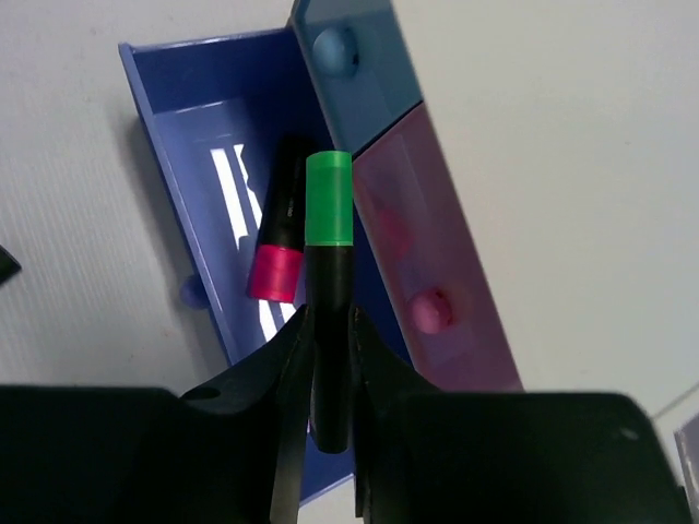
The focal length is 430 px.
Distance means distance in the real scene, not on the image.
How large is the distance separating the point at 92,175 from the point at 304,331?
0.196 m

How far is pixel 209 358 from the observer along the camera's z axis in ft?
0.847

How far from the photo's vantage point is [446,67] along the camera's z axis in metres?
0.141

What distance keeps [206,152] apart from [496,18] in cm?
18.2

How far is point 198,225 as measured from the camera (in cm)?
26.0

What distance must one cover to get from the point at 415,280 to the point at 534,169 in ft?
0.214

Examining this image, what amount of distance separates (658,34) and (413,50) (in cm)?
12.3

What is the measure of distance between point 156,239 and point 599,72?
0.237 m

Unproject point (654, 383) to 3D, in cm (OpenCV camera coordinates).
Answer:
(12.1, 4.6, 16.7)

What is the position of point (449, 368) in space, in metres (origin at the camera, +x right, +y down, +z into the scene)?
(0.044, 0.044, 0.188)

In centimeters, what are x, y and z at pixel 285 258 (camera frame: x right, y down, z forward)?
(-3.8, -0.6, 25.6)

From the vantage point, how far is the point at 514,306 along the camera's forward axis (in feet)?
0.477

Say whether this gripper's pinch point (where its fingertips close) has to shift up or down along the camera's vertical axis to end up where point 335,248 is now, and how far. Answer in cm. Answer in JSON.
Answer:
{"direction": "up", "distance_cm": 2.3}

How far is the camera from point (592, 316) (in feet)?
0.518

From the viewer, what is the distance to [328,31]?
0.544 ft

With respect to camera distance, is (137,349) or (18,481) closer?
(18,481)

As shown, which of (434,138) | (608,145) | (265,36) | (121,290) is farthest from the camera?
(121,290)

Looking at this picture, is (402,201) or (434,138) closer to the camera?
(434,138)

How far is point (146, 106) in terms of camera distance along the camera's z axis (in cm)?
18.4

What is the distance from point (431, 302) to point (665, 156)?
11.7cm

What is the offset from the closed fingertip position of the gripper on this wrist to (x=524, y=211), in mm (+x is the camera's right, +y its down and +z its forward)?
(68, -37, 0)

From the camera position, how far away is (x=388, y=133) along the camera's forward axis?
165 millimetres

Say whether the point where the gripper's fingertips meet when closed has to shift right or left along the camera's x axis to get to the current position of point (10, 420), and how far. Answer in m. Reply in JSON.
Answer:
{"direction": "left", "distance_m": 0.020}

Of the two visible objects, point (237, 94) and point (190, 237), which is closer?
point (190, 237)

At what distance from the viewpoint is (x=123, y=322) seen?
24.3 cm

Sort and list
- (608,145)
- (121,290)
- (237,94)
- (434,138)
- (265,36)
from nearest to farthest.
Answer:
(434,138) → (608,145) → (265,36) → (121,290) → (237,94)

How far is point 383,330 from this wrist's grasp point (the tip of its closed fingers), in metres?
0.153
